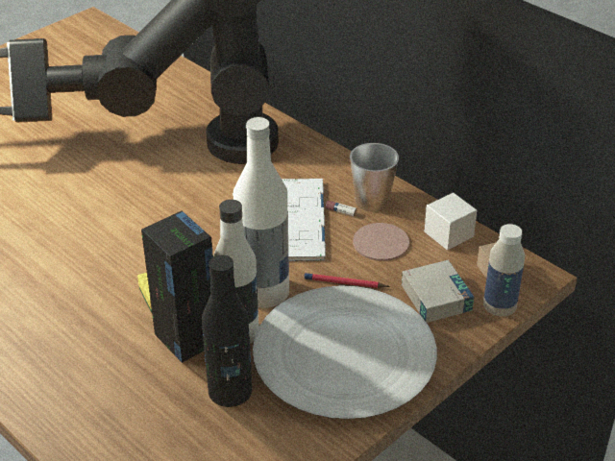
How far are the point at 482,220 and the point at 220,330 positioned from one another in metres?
0.88

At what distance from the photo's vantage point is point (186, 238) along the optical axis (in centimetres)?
142.5

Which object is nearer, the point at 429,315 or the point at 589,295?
the point at 429,315

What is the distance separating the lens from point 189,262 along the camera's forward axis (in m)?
1.43

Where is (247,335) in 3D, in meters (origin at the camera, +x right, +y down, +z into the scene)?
(-0.077, 0.135, 1.403)

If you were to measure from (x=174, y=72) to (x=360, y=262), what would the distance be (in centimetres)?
65.7

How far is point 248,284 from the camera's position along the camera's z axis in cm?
148.1

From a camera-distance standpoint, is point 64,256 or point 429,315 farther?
point 64,256

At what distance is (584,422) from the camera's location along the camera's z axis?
2172 millimetres

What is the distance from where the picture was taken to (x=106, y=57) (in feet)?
5.91

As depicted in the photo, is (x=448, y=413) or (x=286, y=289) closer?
(x=286, y=289)

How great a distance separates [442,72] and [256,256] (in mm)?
650

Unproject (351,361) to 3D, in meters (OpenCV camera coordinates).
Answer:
(0.061, 0.183, 1.520)

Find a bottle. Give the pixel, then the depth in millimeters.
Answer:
[504, 273], 1541 millimeters

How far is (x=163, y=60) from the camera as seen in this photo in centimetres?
177.2

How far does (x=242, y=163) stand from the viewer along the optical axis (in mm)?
1884

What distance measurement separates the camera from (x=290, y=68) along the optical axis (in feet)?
7.65

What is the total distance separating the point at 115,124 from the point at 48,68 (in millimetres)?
210

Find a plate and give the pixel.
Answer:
(344, 351)
